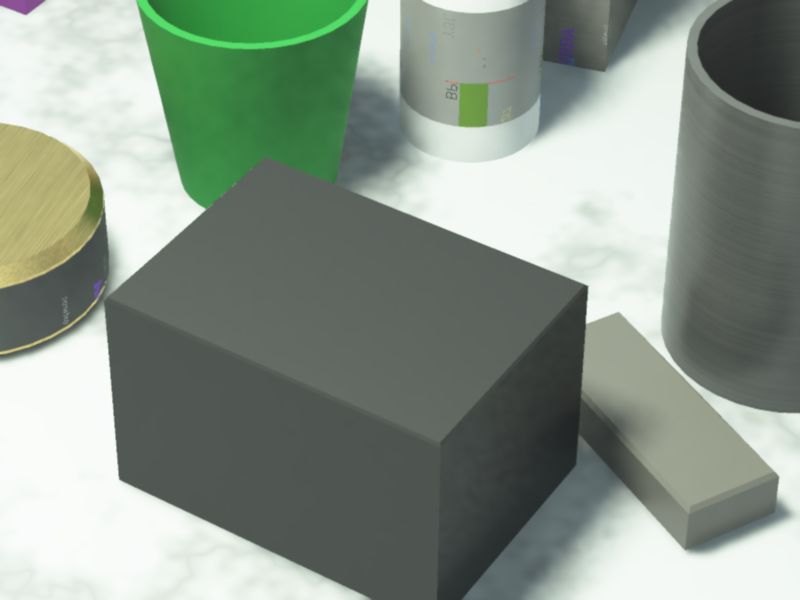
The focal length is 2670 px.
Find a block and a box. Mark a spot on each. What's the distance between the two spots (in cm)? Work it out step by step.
Block: at (667, 439), depth: about 78.0 cm
Box: at (347, 384), depth: about 71.7 cm
Difference in the image plane: about 9.4 cm
Depth difference = 78.0 - 71.7 = 6.3 cm
Distance = sqrt(difference in the image plane^2 + depth difference^2) = sqrt(9.4^2 + 6.3^2) = 11.3 cm
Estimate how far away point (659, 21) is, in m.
0.977
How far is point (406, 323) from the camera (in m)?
0.736
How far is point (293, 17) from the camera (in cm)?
89.8
